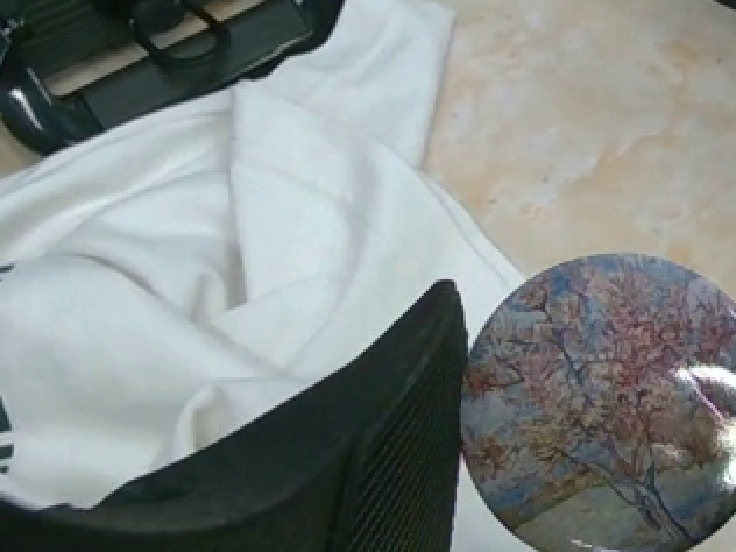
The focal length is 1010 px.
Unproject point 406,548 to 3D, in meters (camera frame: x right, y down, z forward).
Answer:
(0.004, 0.026, 0.102)

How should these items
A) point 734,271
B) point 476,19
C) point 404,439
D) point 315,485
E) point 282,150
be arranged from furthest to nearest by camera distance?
1. point 476,19
2. point 282,150
3. point 734,271
4. point 404,439
5. point 315,485

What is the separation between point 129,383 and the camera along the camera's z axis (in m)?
0.310

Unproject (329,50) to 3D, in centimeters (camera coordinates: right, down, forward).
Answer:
(-1.5, -9.0, 41.2)

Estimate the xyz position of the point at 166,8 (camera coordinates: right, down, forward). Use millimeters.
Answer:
(-77, -106, 418)

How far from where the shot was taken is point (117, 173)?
38.4 centimetres

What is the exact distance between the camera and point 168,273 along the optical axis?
335 mm

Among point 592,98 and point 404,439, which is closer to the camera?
point 404,439

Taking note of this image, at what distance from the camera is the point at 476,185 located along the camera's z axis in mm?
372

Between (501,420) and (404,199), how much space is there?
0.671 feet

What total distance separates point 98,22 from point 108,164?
0.251 feet

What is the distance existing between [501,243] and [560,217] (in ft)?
0.076

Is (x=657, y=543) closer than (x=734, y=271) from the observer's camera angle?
Yes

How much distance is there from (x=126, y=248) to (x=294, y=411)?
0.821ft

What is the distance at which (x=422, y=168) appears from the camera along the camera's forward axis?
0.382 meters

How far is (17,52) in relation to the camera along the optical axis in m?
0.397

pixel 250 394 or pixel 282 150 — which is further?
pixel 282 150

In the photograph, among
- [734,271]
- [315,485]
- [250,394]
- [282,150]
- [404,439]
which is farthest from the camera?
[282,150]

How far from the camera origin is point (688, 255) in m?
0.336

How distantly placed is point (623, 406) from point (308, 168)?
23.8 centimetres

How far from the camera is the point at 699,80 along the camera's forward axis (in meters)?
0.389

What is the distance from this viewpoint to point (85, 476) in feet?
1.035

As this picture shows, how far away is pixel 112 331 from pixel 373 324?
0.238ft
